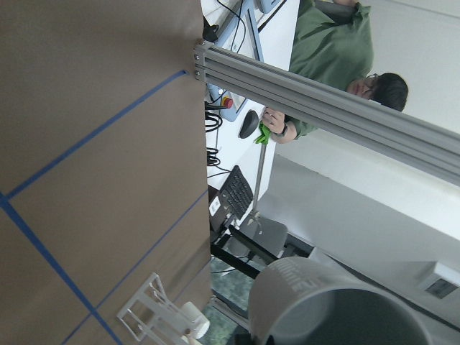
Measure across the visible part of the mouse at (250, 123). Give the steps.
Physical size: about 10.7 cm
Edges: (245, 137), (255, 111)
Size in the image = sqrt((255 - 245)^2 + (137 - 111)^2) = 28 px
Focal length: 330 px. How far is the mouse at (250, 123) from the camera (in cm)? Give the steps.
Depth = focal length * physical size / size in the image = 330 * 10.7 / 28 = 126.1 cm
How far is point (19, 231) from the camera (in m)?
0.475
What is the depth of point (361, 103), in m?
0.491
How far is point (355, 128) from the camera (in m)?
0.480
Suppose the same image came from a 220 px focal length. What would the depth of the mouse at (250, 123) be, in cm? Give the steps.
Depth = focal length * physical size / size in the image = 220 * 10.7 / 28 = 84.1 cm
